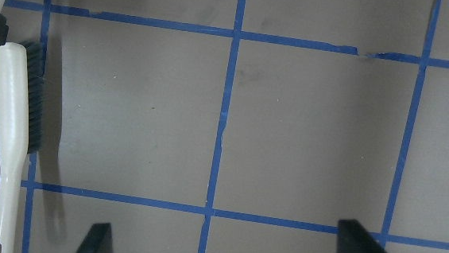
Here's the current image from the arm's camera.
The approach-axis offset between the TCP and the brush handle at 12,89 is 27.3 centimetres.
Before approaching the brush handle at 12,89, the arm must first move 22.7 centimetres to the left and 4.2 centimetres up.
